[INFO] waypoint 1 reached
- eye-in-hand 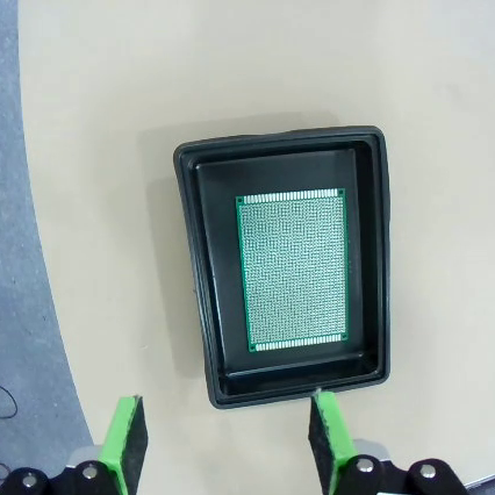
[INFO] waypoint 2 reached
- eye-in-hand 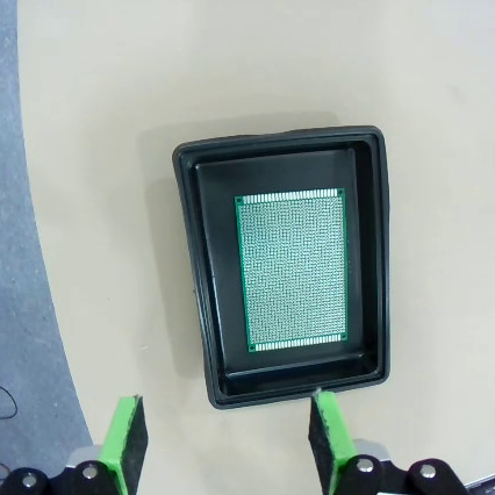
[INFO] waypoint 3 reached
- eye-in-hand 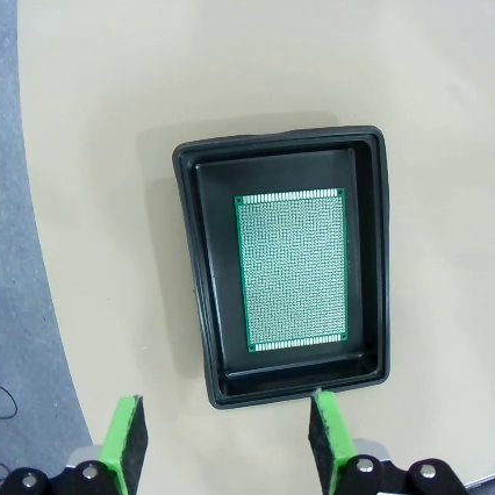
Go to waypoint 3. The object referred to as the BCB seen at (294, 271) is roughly 117 mm long.
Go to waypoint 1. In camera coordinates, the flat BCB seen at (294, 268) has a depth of 303 mm.
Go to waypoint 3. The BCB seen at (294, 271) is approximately 78 mm in width.
